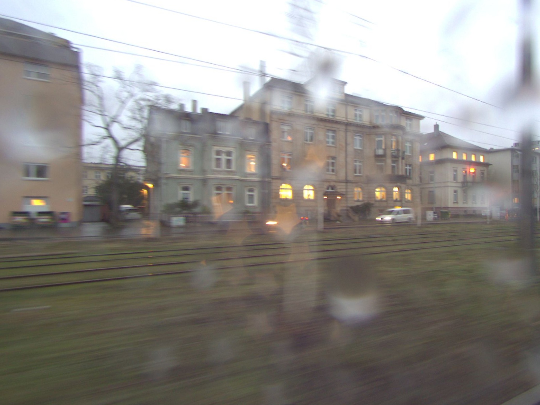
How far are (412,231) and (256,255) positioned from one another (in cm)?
1124

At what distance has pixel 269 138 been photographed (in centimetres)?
4177

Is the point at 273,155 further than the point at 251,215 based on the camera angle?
Yes

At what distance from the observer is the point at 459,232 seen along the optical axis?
16910 millimetres

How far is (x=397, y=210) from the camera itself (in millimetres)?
36610

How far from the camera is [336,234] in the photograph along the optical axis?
1707 centimetres

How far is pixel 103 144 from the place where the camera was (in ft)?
109

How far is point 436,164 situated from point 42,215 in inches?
2312

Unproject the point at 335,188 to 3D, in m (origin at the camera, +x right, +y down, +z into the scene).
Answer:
(9.21, -1.87, 46.25)

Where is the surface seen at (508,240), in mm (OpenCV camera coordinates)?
(9610, 1479, 12735)

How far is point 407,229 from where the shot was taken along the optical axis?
64.2 feet

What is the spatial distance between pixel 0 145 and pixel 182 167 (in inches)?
588

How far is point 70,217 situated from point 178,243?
2221 centimetres

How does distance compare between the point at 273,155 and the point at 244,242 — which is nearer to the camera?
the point at 244,242

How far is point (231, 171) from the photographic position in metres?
38.0

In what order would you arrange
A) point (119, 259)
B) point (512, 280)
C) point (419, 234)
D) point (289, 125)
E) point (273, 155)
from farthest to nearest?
point (273, 155) → point (419, 234) → point (119, 259) → point (512, 280) → point (289, 125)

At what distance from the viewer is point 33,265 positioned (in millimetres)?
9236

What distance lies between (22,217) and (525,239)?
3360cm

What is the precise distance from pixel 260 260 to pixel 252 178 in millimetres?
31662

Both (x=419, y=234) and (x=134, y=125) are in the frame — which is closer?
(x=419, y=234)

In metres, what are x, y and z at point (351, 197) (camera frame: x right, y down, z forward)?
(11.92, -0.65, 47.57)

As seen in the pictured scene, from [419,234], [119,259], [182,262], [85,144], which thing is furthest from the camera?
[85,144]

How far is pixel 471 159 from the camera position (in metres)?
60.8
